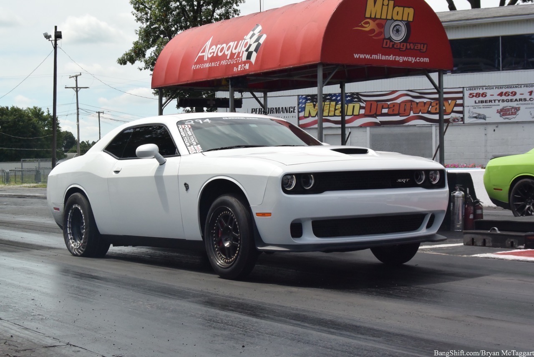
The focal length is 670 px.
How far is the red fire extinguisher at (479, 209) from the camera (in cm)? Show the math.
Edges: (478, 199), (478, 219)
Real size: about 32.6 cm
Size in pixels = 219 - 199 = 20 px
Distance from the camera = focal length * real size / size in pixels = 670 * 32.6 / 20 = 1092.1 cm
